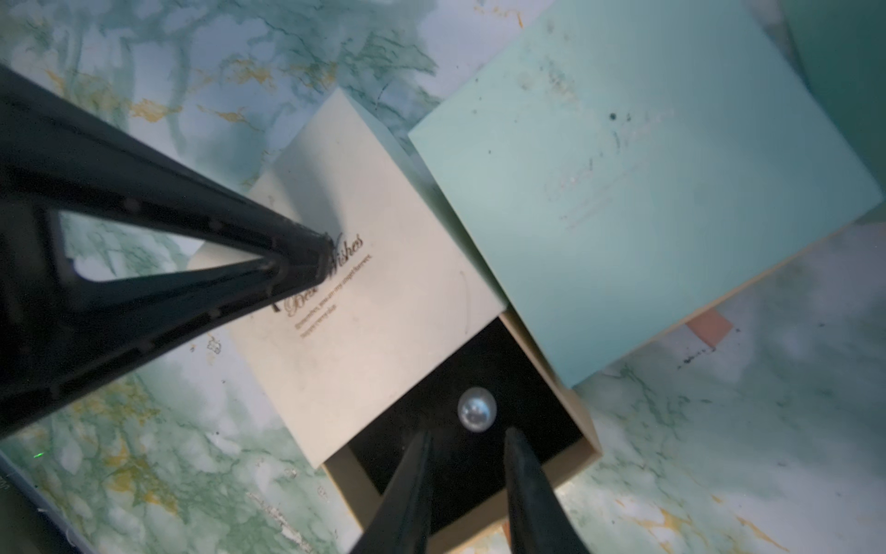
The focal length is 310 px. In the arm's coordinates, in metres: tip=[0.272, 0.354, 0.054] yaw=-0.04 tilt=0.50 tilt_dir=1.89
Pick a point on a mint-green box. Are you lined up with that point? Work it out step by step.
Mint-green box: pixel (648, 167)
Going straight down, the gripper lands at: (467, 430)
Gap right in the image ≈ 0.053 m
Gap up in the image ≈ 0.078 m
Image right, in the arm's axes = (cos(yaw), sin(yaw)) = (cos(-0.04), sin(-0.04)) = (0.999, -0.040)
Image up, in the arm's axes = (-sin(yaw), cos(yaw)) = (0.040, 0.999)
Move = gap right × image right + gap up × image up = 0.053 × (0.999, -0.040) + 0.078 × (0.040, 0.999) = (0.056, 0.076) m
Target = tip + move = (0.272, 0.354) + (0.056, 0.076) = (0.328, 0.430) m
Length of the move = √(0.056² + 0.076²) = 0.094 m
Lined up (within 0.02 m)? 0.094 ≥ 0.02, so no
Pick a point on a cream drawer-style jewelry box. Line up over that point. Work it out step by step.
Cream drawer-style jewelry box: pixel (384, 287)
Going straight down, the gripper lands at: (467, 430)
Gap right in the image ≈ -0.029 m
Gap up in the image ≈ 0.045 m
Image right, in the arm's axes = (cos(yaw), sin(yaw)) = (cos(-0.04), sin(-0.04)) = (0.999, -0.040)
Image up, in the arm's axes = (-sin(yaw), cos(yaw)) = (0.040, 0.999)
Move = gap right × image right + gap up × image up = -0.029 × (0.999, -0.040) + 0.045 × (0.040, 0.999) = (-0.027, 0.046) m
Target = tip + move = (0.272, 0.354) + (-0.027, 0.046) = (0.245, 0.400) m
Length of the move = √((-0.027)² + 0.046²) = 0.053 m
Lined up before the move (within 0.02 m)? 0.053 ≥ 0.02, so no
